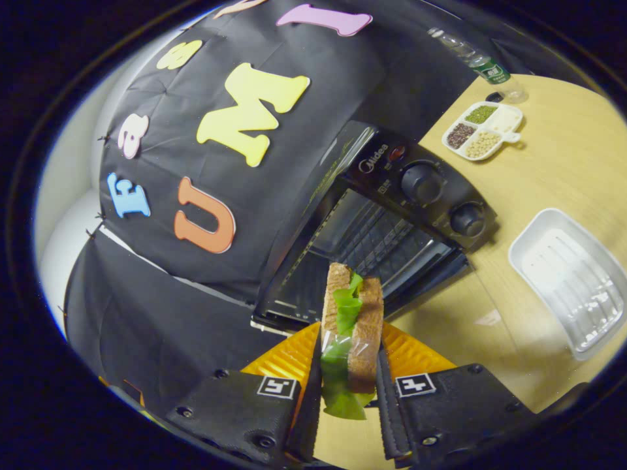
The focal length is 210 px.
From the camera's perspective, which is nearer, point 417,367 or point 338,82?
point 417,367

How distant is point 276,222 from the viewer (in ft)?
2.451

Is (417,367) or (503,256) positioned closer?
(417,367)

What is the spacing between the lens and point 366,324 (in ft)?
0.332

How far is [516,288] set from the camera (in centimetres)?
13.6

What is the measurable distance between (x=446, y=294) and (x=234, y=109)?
0.717 meters

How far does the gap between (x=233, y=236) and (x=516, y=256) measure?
34.08 inches

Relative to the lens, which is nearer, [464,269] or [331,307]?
[331,307]

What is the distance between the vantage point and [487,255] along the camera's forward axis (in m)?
0.190

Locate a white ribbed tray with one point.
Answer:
(572, 281)

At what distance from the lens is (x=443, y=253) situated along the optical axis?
21.7 centimetres

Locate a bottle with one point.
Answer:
(474, 60)

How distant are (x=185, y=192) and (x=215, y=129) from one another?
0.308m

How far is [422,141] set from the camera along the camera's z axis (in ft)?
1.397

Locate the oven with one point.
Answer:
[376,228]

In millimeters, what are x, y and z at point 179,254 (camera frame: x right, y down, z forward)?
(-711, 112, 945)

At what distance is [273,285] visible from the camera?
26.5 centimetres

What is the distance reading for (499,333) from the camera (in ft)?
0.424

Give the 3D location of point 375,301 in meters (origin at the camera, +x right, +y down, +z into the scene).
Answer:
(0.035, 0.044, 0.113)

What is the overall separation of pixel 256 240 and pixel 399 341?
0.769m
